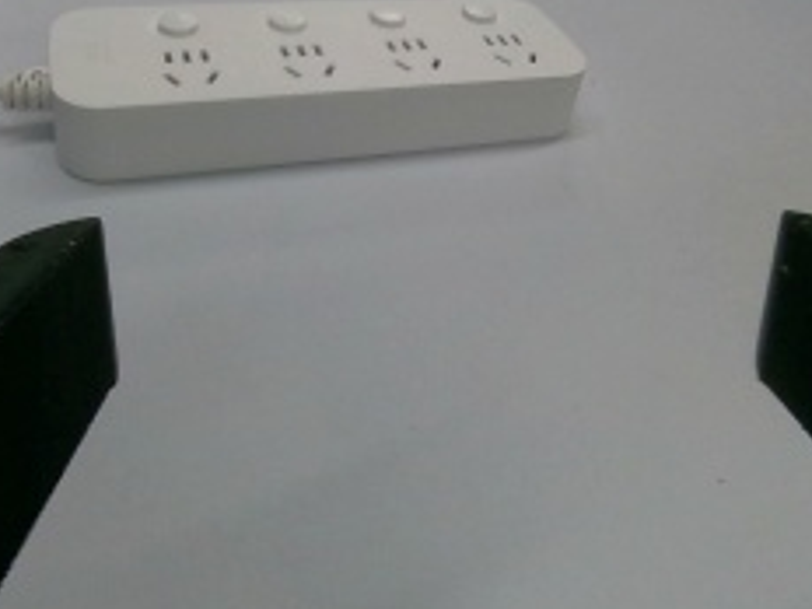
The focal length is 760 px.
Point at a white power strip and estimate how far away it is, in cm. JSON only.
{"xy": [201, 89], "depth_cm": 25.4}
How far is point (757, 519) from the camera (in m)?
0.194
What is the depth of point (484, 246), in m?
0.261
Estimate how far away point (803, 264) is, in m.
0.088
